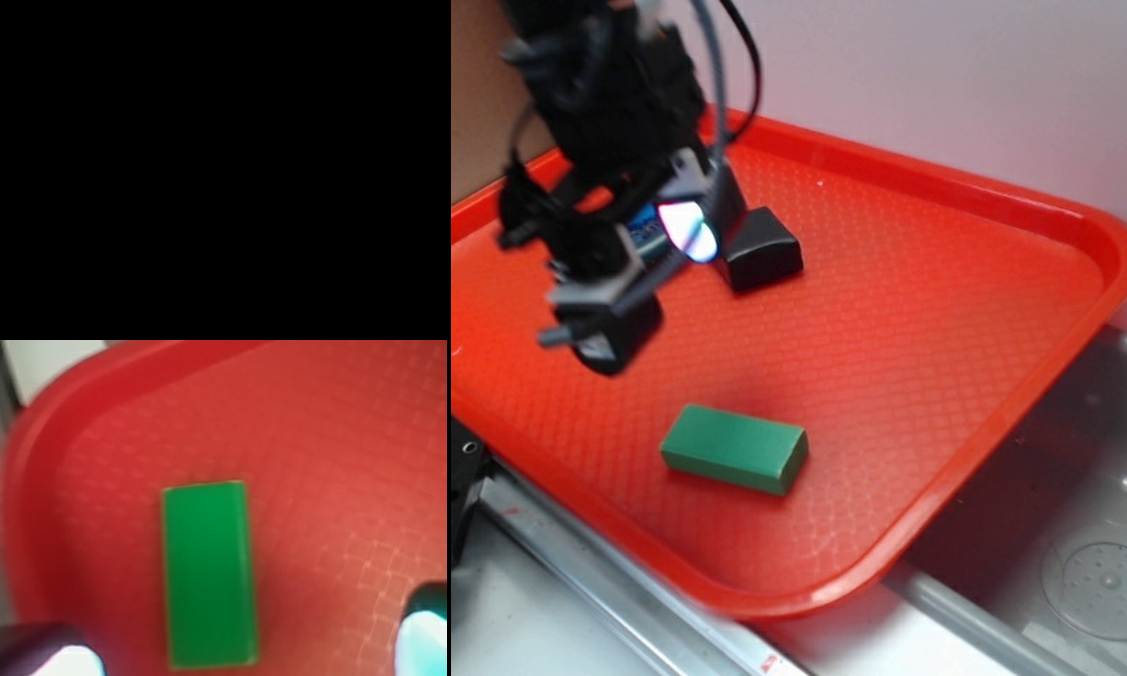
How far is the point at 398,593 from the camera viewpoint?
5.50 inches

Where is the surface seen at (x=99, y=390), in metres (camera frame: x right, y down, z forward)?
(-0.048, -0.046, 0.159)

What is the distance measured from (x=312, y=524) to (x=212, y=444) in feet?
0.160

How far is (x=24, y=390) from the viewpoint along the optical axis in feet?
0.568

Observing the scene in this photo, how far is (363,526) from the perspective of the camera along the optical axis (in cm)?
14.6

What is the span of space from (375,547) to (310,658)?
0.151 feet

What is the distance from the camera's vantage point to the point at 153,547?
151mm

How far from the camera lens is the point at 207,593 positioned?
134mm

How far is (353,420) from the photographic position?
0.155 m

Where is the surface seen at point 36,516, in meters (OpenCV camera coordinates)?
(-0.069, 0.003, 0.151)

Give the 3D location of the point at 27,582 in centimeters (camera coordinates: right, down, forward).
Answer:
(-6.7, 2.6, 14.1)

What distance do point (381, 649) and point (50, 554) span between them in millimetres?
123

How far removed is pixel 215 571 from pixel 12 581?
0.232ft

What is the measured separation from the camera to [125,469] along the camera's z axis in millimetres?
158

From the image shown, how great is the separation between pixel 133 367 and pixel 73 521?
64 millimetres

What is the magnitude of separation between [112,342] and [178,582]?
0.109 m

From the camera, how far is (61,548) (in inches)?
5.99

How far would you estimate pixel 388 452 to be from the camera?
5.94 inches
